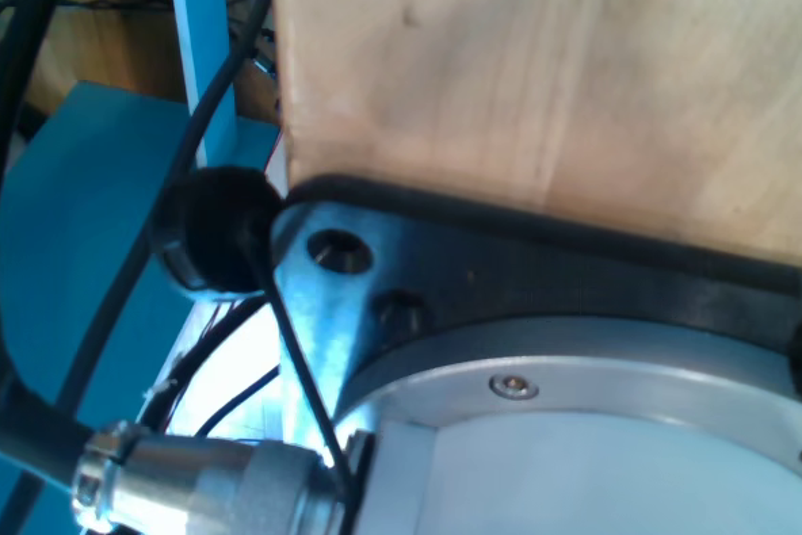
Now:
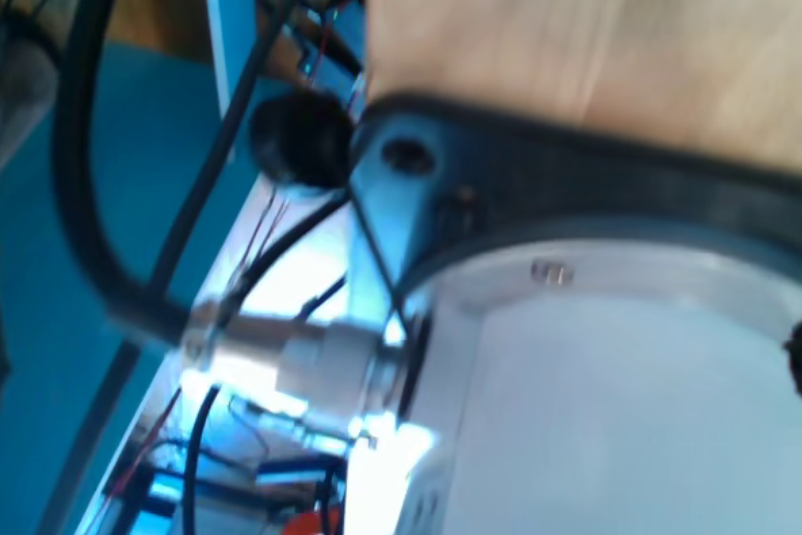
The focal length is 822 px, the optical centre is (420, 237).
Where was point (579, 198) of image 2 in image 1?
[542, 295]
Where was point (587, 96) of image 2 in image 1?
[547, 177]
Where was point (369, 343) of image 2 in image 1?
[299, 474]
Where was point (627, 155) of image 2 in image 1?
[597, 245]
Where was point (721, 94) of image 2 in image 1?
[706, 176]
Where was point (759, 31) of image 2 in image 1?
[750, 104]
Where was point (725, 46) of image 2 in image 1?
[709, 122]
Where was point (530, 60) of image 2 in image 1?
[476, 137]
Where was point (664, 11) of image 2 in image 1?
[633, 81]
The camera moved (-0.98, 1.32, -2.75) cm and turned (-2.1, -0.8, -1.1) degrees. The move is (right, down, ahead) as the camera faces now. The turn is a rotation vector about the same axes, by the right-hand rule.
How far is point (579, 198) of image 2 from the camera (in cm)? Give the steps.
Same point in image 1: (542, 295)
Lens distortion: small
Without the rotation = (542, 295) rotated by (2.1, 0.8, 1.1) degrees = (553, 267)
Shift in y = 267 - 198 = 69 px
Pixels from centre = 267 - 237 = 30 px
Depth = (focal length * move down - pixels from centre * move ahead) / shift = (822 * 1.32 - 30 * (-2.75)) / 69 = (1085.04 - (-82.5)) / 69 = 1167.54 / 69 = 16.9 cm
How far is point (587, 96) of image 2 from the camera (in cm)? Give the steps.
Same point in image 1: (547, 177)
Lens distortion: small
Without the rotation = (547, 177) rotated by (2.1, 0.8, 1.1) degrees = (561, 149)
Shift in y = 149 - 96 = 53 px
Pixels from centre = 149 - 237 = -88 px
Depth = (focal length * move down - pixels from centre * move ahead) / shift = (822 * 1.32 - (-88) * (-2.75)) / 53 = (1085.04 - 242) / 53 = 843.04 / 53 = 15.9 cm
